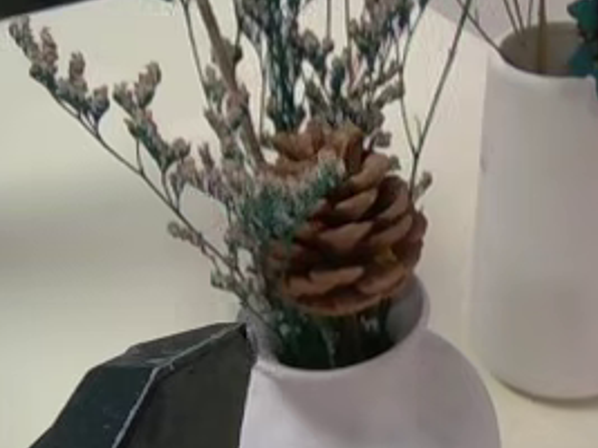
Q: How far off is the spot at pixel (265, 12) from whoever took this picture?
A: 19.3cm.
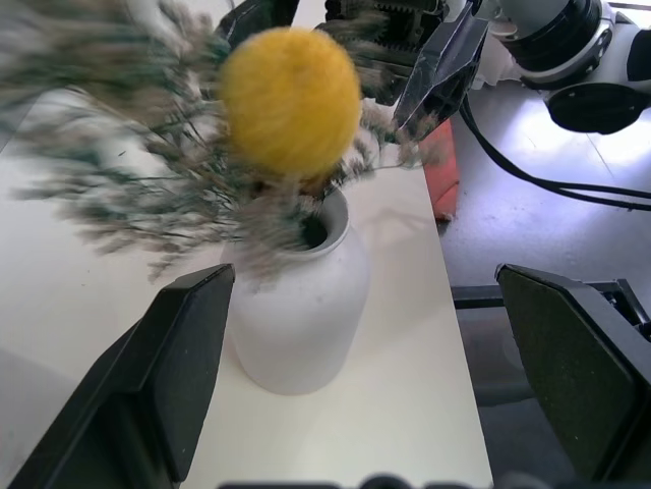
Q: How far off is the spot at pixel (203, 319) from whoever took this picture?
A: 8.1cm.
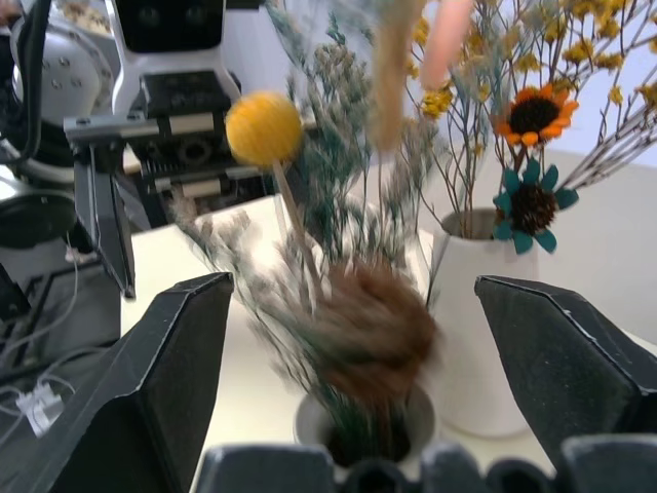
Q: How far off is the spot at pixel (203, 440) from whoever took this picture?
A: 7.8cm.
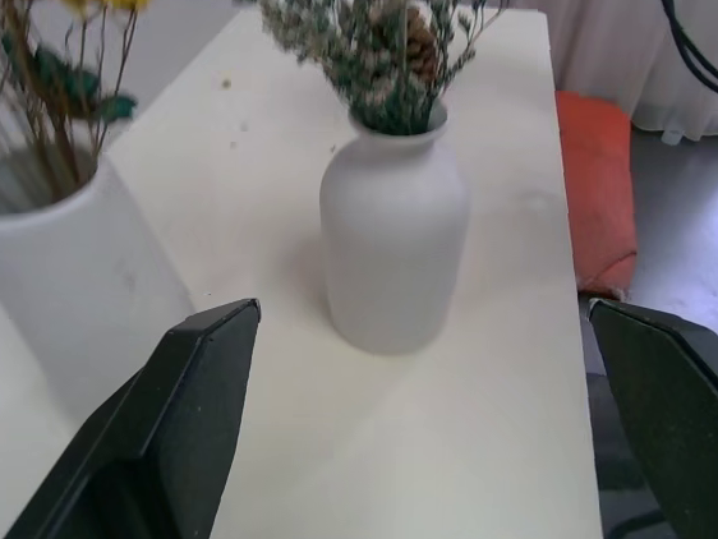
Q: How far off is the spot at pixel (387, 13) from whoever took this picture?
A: 17.7cm.
